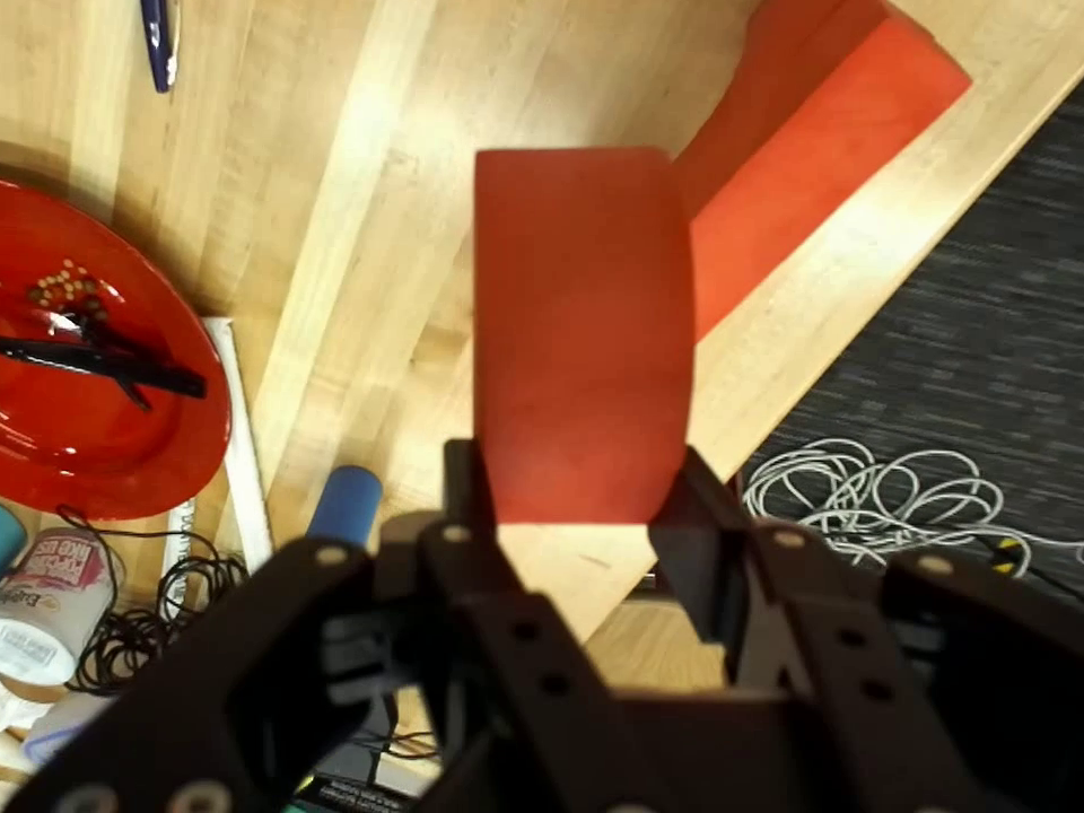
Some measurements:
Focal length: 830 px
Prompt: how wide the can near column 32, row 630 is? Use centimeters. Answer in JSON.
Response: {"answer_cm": 7.3}

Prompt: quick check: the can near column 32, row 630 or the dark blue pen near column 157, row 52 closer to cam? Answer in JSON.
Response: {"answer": "dark blue pen"}

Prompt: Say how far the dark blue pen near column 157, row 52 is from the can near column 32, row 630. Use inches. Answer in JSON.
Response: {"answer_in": 16.0}

